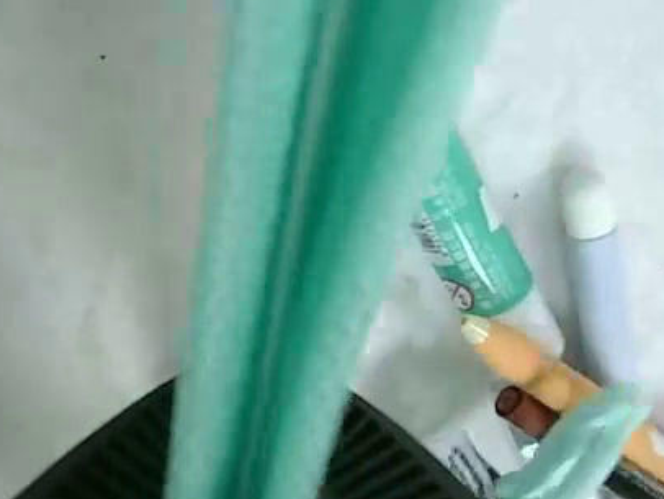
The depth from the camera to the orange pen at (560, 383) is 0.199 m.
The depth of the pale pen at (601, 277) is 0.207 m.
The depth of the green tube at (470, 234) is 0.182 m.
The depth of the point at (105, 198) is 0.193 m.
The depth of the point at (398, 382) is 0.220 m.
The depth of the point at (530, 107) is 0.187 m.
